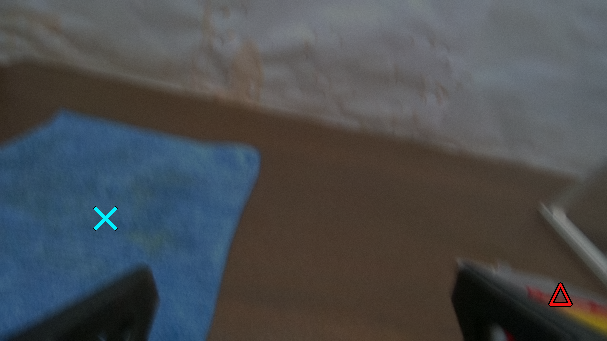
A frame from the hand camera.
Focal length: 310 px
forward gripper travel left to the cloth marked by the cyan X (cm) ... 16.7
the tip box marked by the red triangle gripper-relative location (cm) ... 28.0 to the right, 19.9 down and 18.9 forward
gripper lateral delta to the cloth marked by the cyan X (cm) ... 20.1 to the left
